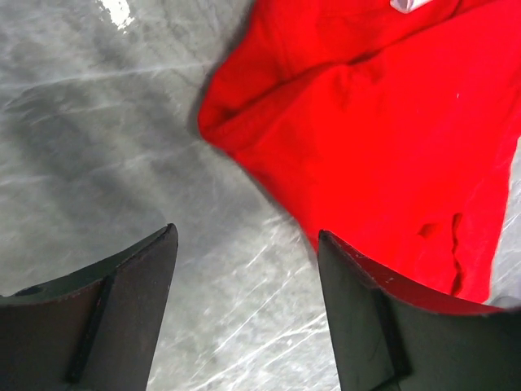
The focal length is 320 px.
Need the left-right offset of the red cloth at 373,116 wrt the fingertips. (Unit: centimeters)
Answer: right 7.3 centimeters
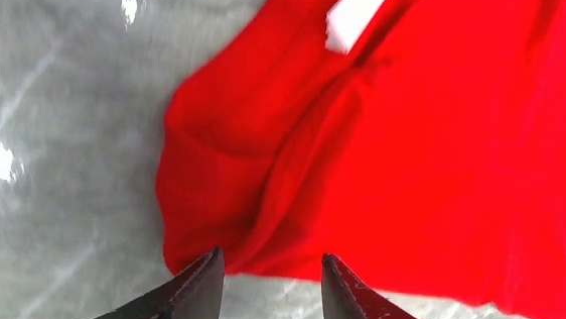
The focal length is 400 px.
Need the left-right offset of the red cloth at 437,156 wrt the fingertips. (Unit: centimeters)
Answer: right 7.5 centimeters
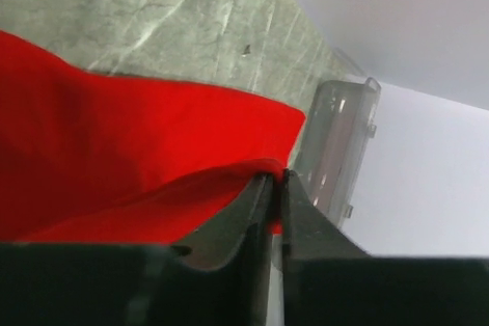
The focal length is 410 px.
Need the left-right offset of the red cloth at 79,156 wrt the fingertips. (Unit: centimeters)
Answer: left 11.6 centimeters
